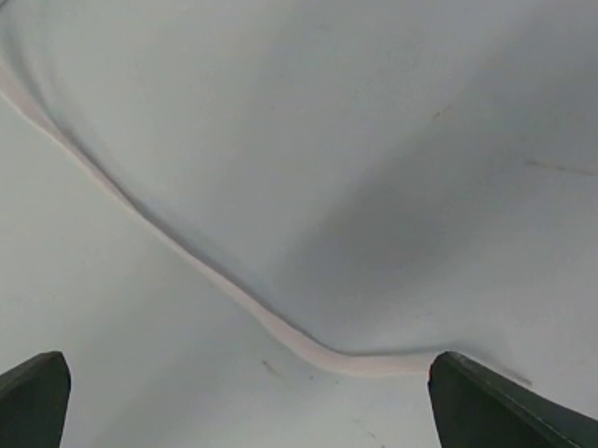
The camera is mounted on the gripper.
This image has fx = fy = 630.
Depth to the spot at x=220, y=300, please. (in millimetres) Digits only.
277
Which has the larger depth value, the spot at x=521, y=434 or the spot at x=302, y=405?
spot at x=302, y=405
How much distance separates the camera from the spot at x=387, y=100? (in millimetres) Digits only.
259
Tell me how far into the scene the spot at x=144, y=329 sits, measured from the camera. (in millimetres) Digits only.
283
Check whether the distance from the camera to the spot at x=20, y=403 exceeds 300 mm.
Nope
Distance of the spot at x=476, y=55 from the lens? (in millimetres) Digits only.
253
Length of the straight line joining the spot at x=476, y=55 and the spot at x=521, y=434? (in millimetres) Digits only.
184
